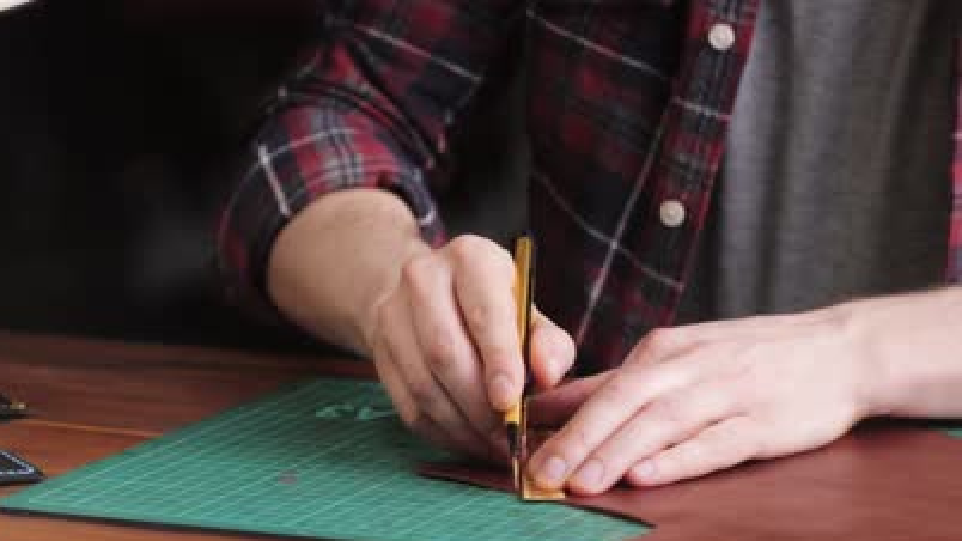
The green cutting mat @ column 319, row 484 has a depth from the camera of 144.2 centimeters.
